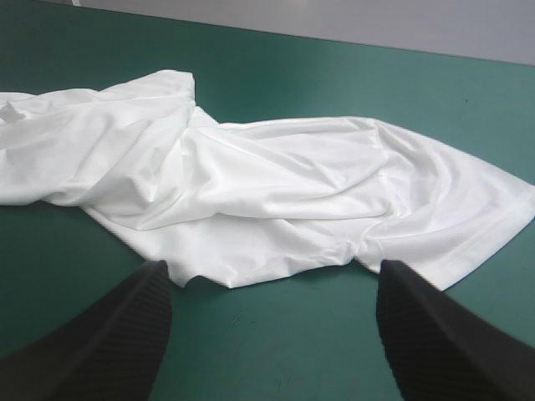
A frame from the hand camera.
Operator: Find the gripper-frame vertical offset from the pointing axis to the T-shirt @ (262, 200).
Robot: The TCP, moving up or down in the gripper's own frame to center on the T-shirt @ (262, 200), needs to go 7.7 cm down.
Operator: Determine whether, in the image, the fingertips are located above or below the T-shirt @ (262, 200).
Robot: The fingertips appear below the T-shirt @ (262, 200) in the image.
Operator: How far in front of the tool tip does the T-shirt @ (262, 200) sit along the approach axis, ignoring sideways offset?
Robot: Measured along the approach axis, the fingertips are short of the T-shirt @ (262, 200) by 24.3 cm.
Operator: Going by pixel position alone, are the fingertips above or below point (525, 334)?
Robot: The fingertips appear above point (525, 334) in the image.
